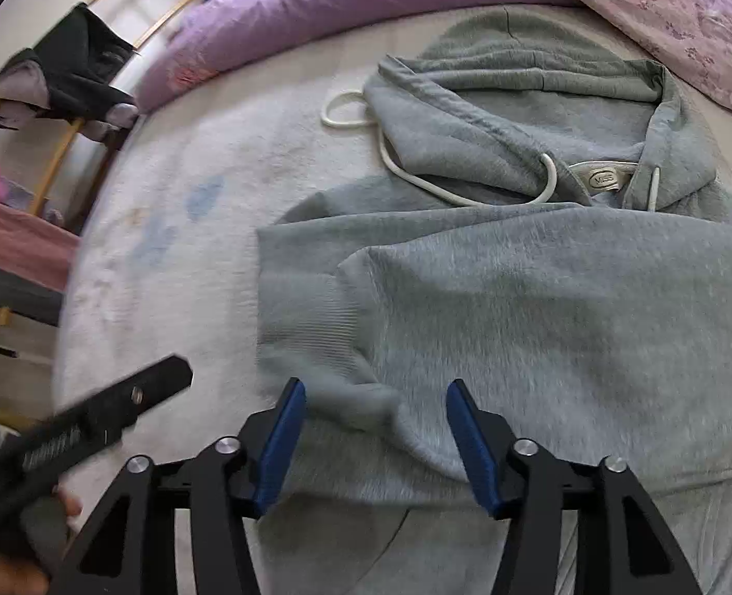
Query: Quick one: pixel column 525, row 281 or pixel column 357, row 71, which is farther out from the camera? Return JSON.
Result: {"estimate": "pixel column 357, row 71"}
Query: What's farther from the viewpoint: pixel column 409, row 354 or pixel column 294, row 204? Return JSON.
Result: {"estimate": "pixel column 294, row 204"}
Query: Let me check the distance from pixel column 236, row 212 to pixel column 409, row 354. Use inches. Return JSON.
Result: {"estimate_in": 9.6}
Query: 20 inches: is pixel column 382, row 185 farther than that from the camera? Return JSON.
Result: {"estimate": false}
